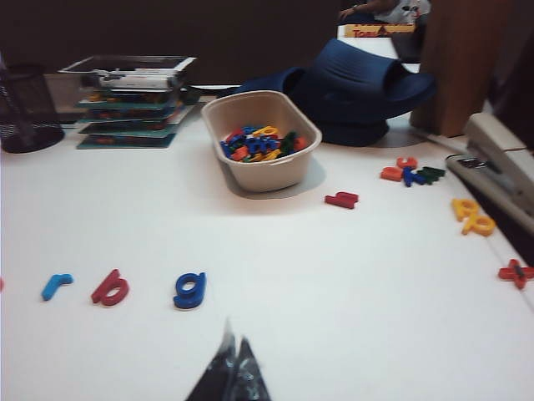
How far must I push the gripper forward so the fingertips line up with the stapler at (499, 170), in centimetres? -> 29.1 centimetres.
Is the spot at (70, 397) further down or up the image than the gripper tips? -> Down.
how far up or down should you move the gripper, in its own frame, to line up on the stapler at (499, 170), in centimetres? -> 9.7 centimetres down.
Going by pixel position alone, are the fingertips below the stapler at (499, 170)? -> Yes.
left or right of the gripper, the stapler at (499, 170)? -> Right.
